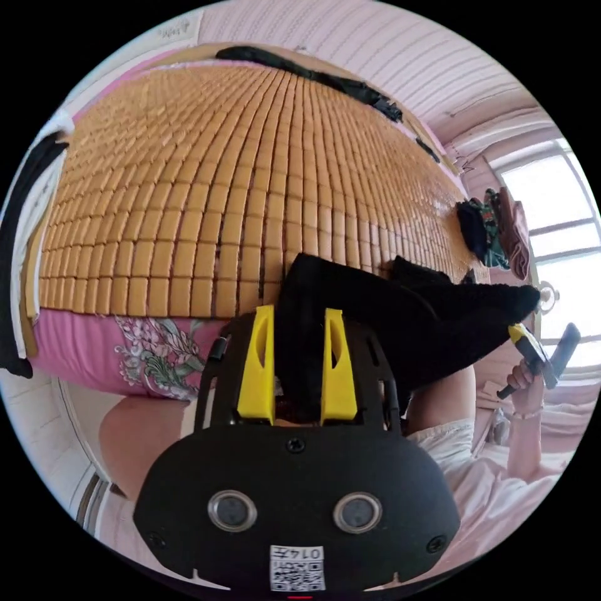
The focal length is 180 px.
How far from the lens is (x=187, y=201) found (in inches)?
6.80

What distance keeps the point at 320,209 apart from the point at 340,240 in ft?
0.193

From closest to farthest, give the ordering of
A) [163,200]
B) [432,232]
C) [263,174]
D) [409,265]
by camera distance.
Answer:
[163,200] < [263,174] < [409,265] < [432,232]

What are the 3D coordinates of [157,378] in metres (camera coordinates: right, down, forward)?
(-0.172, 0.083, 0.154)

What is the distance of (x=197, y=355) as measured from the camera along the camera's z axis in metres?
0.176

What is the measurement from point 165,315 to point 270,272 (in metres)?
0.135

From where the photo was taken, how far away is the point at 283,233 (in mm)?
226

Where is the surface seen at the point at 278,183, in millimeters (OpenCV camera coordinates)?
(-38, -190, 228)

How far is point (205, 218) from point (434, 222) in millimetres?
665

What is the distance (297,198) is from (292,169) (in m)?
0.064

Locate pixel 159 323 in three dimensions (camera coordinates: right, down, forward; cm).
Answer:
(-16.2, 1.8, 15.9)

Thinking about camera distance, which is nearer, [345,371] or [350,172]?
[345,371]

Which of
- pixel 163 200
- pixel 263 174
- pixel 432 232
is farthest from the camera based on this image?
pixel 432 232

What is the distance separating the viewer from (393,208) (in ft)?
1.163

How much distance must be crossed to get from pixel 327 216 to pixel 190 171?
22.2 centimetres

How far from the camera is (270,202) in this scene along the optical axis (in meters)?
0.220

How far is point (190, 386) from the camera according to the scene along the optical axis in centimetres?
17.3

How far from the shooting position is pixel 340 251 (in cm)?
26.5

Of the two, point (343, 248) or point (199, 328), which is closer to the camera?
point (199, 328)

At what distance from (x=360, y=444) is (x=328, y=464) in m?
0.012

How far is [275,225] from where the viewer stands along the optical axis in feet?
0.725

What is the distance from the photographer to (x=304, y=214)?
0.793ft
